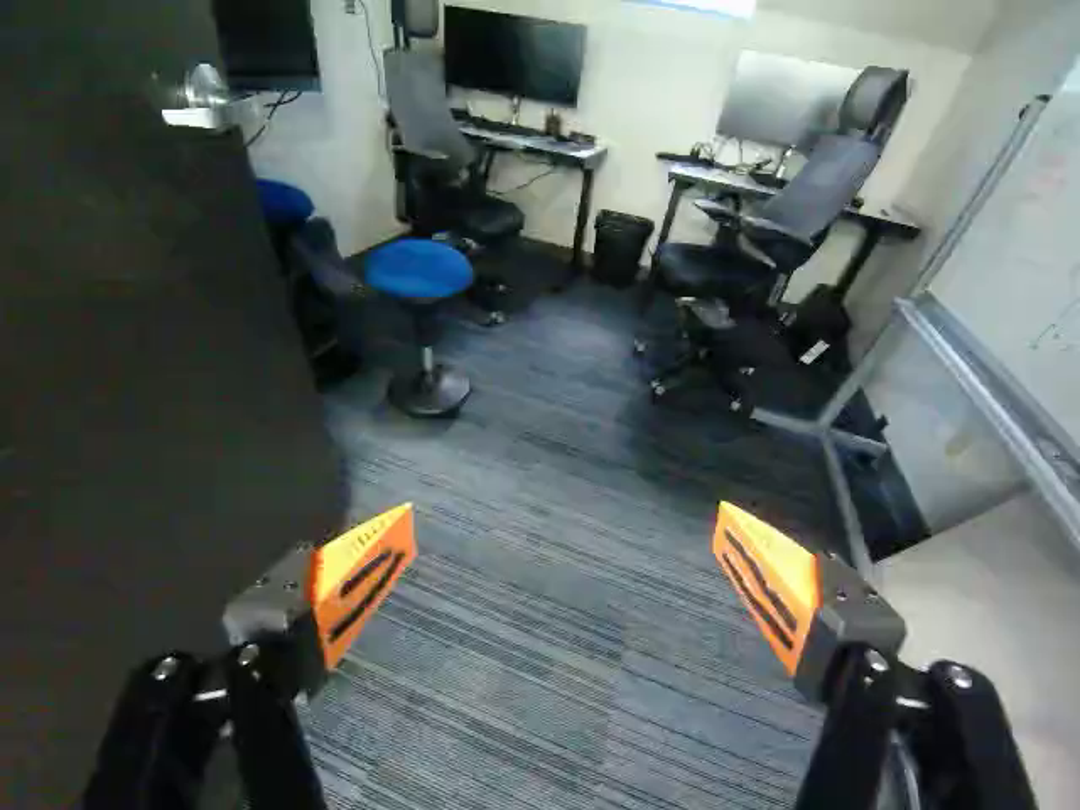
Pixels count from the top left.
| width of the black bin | 0.31m. |
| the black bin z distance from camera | 2.55m. |
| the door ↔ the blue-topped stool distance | 0.86m. |
